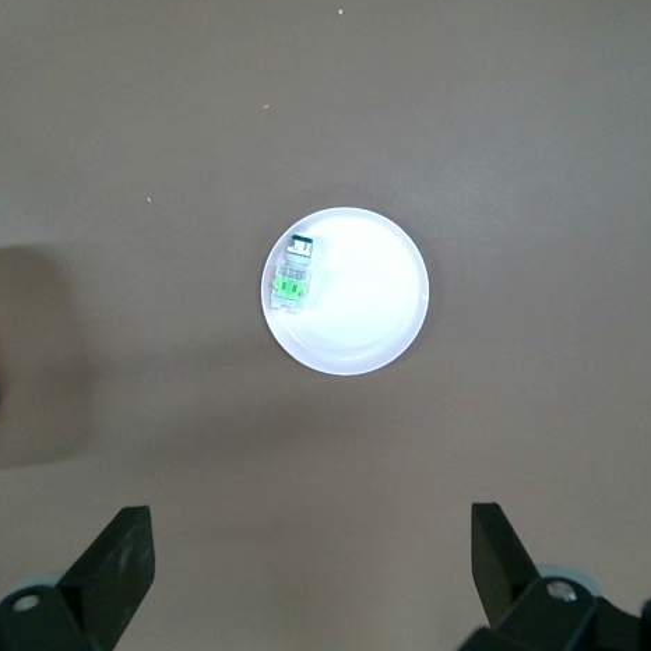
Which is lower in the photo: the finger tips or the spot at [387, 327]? the finger tips
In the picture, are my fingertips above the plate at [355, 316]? no
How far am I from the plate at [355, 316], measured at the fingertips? ~45.0 centimetres
